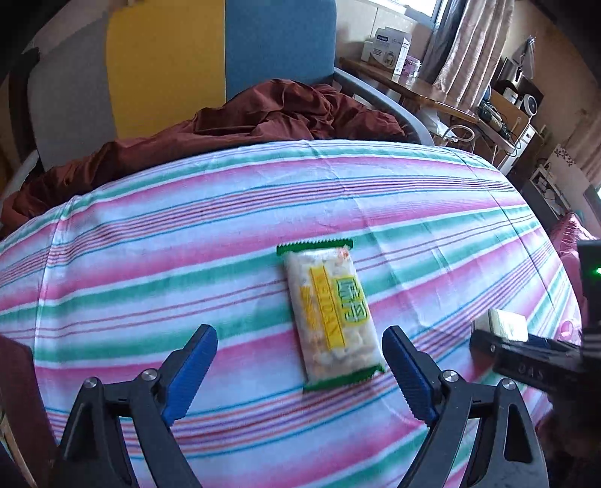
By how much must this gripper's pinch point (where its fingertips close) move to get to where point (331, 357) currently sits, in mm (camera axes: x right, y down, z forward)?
(21, 25, 5)

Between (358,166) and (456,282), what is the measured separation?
0.18 metres

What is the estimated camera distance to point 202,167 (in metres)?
0.23

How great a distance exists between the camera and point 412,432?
123 mm

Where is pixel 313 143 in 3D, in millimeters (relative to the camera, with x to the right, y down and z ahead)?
(20, -161, 283)

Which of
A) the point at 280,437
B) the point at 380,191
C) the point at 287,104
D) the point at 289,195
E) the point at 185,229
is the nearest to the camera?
the point at 280,437

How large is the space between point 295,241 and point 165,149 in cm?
21.2

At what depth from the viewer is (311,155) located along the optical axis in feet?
0.87

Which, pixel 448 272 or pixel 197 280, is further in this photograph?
pixel 448 272

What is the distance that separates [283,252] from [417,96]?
76.6 centimetres

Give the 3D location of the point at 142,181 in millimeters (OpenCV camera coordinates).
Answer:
(-183, -95, 211)

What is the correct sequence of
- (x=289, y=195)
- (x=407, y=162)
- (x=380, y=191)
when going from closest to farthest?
(x=289, y=195), (x=380, y=191), (x=407, y=162)

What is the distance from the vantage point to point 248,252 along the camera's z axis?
18.4cm

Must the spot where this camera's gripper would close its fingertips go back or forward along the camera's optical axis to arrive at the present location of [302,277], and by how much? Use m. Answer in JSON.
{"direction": "forward", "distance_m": 0.032}

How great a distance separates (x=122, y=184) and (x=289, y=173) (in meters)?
0.21

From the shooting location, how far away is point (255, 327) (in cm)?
15.5

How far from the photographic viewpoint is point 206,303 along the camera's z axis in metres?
0.16

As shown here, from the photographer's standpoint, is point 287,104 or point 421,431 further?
point 287,104

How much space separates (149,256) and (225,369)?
0.11 meters

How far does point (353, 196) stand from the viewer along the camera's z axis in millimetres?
237

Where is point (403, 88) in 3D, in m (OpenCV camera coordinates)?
(0.356, -0.593, 0.559)

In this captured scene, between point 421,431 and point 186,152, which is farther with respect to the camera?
point 186,152

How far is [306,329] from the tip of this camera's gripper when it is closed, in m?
0.02

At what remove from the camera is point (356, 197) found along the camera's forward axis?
0.775 feet

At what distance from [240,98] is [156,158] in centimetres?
21.4

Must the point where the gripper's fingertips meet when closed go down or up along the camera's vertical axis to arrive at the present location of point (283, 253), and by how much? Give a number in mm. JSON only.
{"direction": "up", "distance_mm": 41}

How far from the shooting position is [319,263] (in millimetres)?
168
